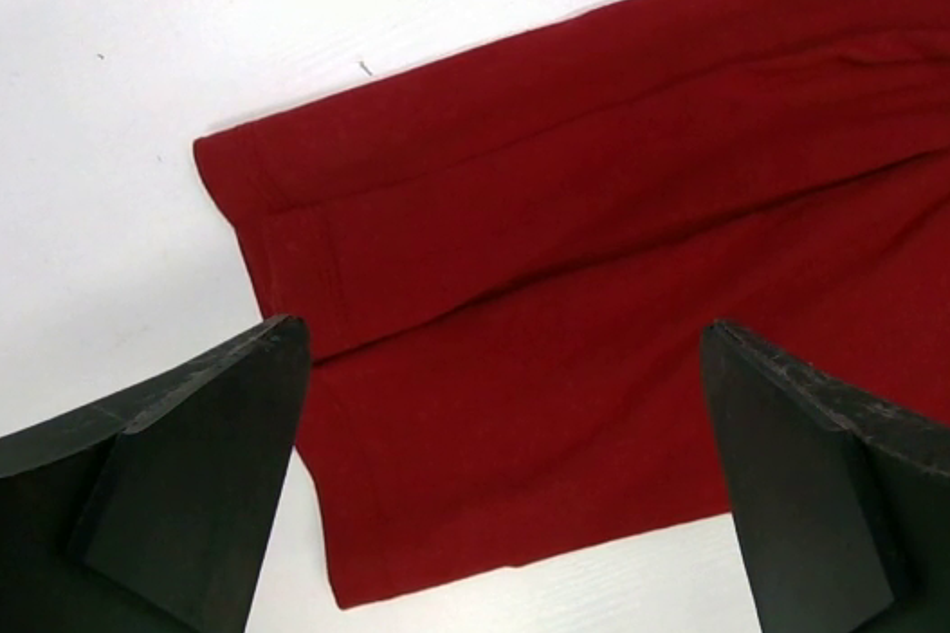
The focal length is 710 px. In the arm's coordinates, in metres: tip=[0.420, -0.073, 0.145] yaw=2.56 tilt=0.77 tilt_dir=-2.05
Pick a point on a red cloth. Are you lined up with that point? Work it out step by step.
Red cloth: at (833, 148)
Where the gripper would land if lowered vertically: (547, 253)
Error right in the picture ≈ 0.104 m
Error up in the picture ≈ 0.038 m
Picture right, in the arm's axes = (cos(yaw), sin(yaw)) = (cos(2.56), sin(2.56)) = (-0.836, 0.549)
Picture up, in the arm's axes = (-sin(yaw), cos(yaw)) = (-0.549, -0.836)
Move = error right × picture right + error up × picture up = 0.104 × (-0.836, 0.549) + 0.038 × (-0.549, -0.836) = (-0.108, 0.025) m
Goal = tip + move = (0.420, -0.073) + (-0.108, 0.025) = (0.312, -0.048) m
Length of the move = √((-0.108)² + 0.025²) = 0.111 m
Lined up (within 0.02 m)? 0.111 ≥ 0.02, so no
